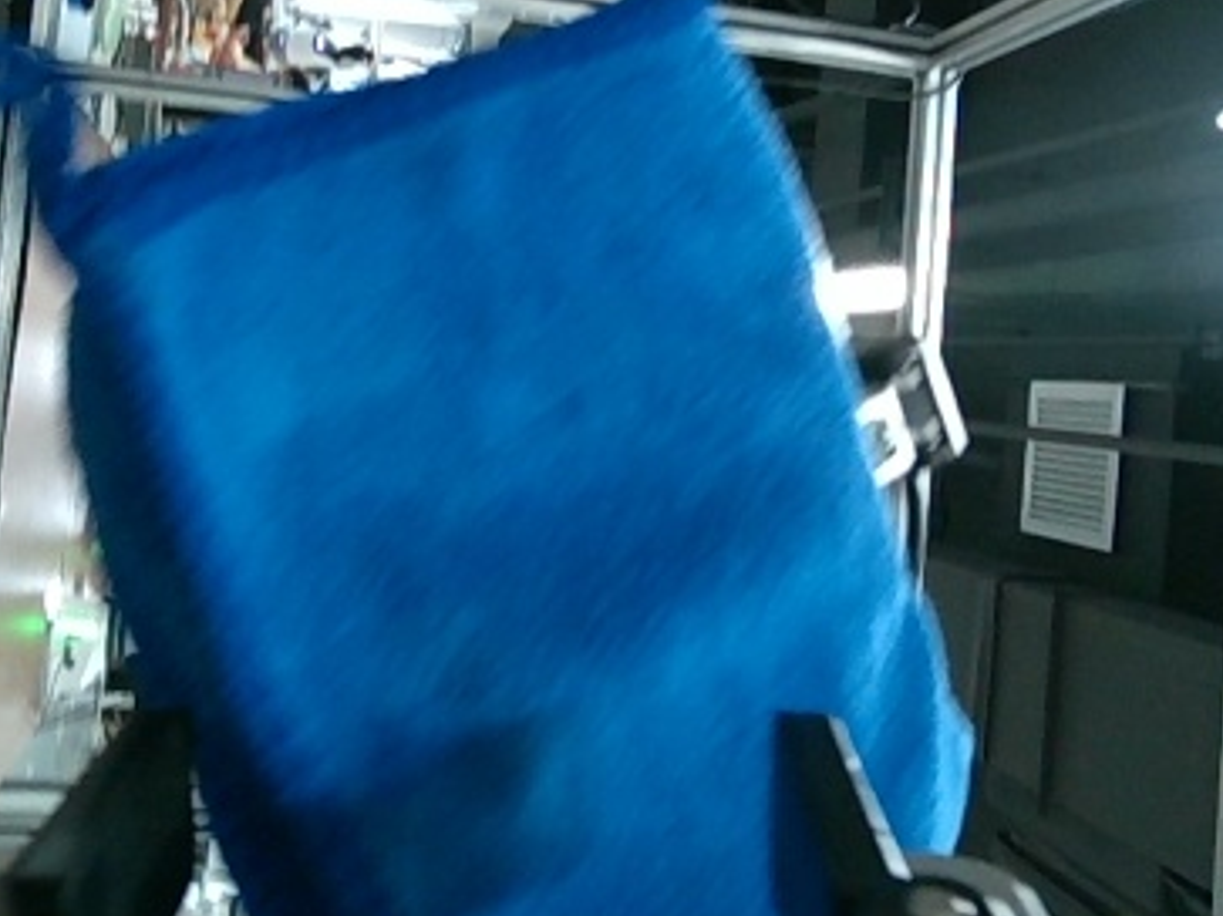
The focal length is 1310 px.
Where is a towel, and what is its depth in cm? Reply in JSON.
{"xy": [486, 543], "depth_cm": 16.1}
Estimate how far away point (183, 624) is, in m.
0.147
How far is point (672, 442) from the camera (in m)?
0.174
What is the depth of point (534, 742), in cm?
15.6
